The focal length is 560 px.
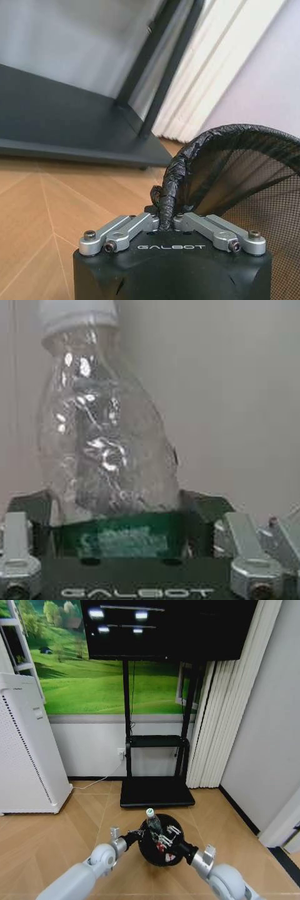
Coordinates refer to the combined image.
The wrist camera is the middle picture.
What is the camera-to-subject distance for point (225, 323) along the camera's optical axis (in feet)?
3.969

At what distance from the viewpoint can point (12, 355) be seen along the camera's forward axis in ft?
3.476

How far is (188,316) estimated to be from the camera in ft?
4.155

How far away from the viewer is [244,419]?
1226 mm

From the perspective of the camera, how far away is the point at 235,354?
120.9 cm

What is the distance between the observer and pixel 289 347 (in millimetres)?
1127

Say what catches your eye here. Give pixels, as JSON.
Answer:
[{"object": "clear bottle", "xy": [101, 422]}]

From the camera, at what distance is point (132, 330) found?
1381 millimetres

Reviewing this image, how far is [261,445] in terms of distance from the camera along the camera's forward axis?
1209 millimetres

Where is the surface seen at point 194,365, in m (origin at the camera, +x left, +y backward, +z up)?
(-0.101, -1.283, 0.195)
